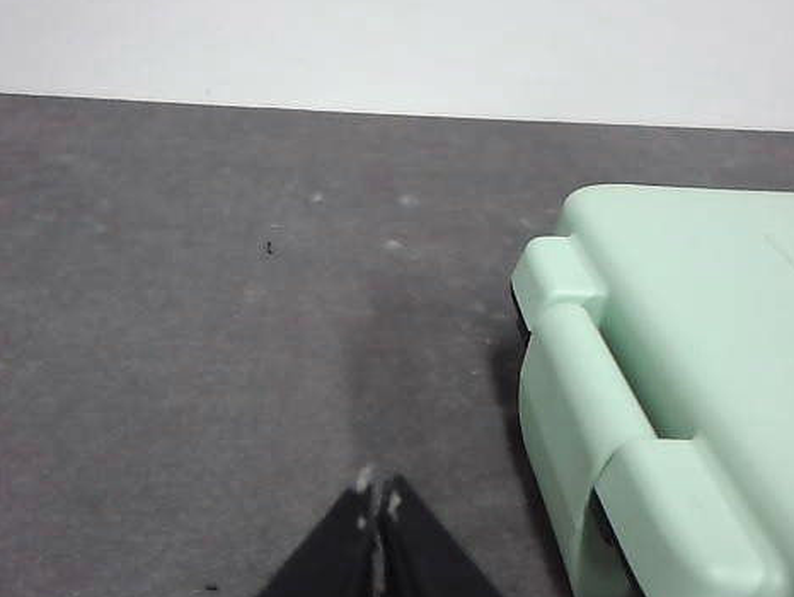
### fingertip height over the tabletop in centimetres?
Approximately 11.8cm

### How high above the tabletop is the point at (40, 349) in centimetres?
Approximately 0.0cm

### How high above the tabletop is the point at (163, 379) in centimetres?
Approximately 0.0cm

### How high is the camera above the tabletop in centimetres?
Approximately 21.1cm

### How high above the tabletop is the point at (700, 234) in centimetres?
Approximately 8.6cm

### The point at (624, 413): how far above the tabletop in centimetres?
Approximately 7.3cm

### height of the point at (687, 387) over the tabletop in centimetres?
Approximately 8.3cm

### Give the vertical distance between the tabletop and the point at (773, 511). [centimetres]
Approximately 8.4cm

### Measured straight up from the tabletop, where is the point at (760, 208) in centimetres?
Approximately 8.7cm

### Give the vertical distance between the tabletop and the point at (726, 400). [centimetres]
Approximately 8.6cm

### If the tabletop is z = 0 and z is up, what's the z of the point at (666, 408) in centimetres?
Approximately 7.5cm

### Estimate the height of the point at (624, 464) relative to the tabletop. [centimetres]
Approximately 7.3cm

